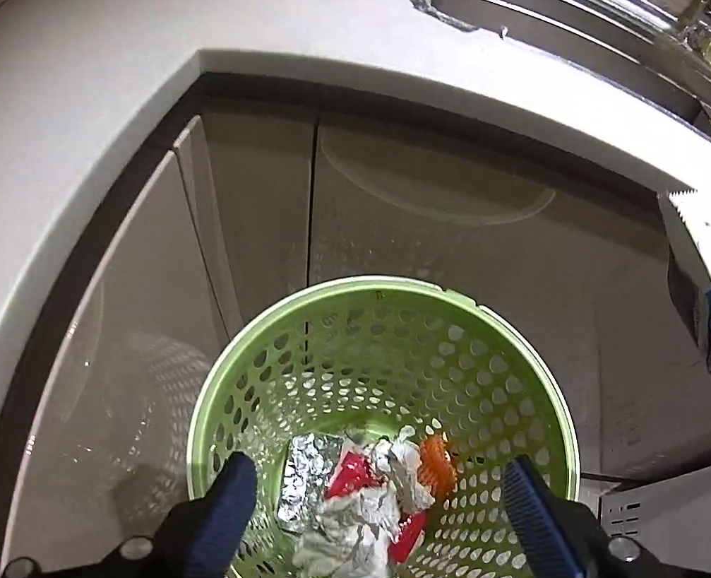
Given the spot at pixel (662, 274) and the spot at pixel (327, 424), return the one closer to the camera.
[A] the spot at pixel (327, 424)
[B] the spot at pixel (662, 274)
[B]
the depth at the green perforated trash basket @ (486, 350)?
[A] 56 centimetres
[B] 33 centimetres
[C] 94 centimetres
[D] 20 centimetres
[B]
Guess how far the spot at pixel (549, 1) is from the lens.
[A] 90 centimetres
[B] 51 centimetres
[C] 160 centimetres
[B]
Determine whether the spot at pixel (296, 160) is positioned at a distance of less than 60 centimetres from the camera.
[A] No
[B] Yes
[B]
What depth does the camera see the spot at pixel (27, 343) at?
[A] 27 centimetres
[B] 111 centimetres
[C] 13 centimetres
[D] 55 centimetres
[C]
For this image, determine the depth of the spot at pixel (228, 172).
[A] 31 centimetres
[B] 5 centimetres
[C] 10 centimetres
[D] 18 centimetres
[A]
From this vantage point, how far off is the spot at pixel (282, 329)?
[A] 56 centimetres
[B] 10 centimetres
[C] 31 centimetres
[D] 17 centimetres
[C]
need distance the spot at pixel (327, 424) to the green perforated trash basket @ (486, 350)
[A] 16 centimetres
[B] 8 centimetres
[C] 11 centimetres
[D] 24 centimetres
[D]
